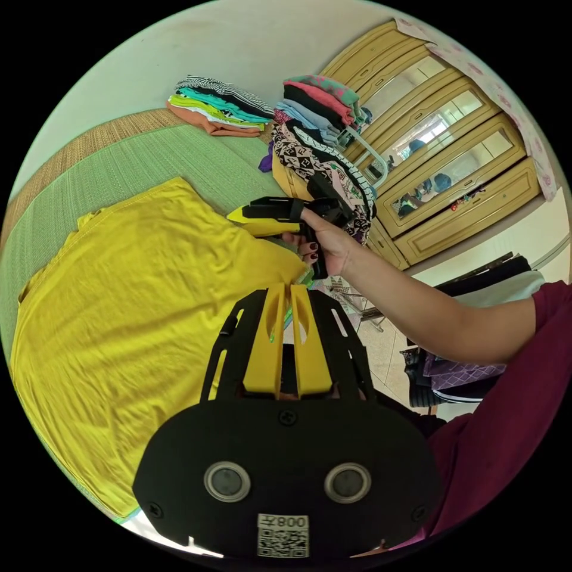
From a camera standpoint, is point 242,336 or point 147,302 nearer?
point 242,336

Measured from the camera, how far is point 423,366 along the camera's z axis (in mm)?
629

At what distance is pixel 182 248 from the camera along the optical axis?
0.942ft

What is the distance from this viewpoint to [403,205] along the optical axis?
1.307 m

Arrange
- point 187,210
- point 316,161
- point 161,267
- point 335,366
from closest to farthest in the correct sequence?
point 335,366, point 161,267, point 187,210, point 316,161

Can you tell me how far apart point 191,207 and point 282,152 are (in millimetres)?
426

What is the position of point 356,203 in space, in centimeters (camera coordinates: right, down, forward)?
(27.3, -35.2, 58.8)

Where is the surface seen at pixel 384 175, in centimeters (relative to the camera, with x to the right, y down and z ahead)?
(81.7, -97.6, 107.6)

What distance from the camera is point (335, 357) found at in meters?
0.073

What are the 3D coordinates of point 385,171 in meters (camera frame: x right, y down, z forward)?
(0.806, -0.992, 1.038)

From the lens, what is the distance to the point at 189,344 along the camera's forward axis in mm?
244

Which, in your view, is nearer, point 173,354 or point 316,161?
point 173,354

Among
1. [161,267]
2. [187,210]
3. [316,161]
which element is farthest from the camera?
[316,161]

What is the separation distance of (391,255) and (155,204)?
205.7 cm

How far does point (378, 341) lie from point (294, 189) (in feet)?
5.614

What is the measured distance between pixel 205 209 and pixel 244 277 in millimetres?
196

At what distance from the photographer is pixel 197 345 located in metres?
0.250

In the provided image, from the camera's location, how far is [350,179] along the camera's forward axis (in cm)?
59.1

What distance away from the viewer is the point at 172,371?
0.697ft

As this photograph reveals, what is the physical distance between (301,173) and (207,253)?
48.9 cm

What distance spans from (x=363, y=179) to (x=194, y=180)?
679 mm

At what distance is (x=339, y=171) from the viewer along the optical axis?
54.8 cm

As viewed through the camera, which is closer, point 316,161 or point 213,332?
point 213,332
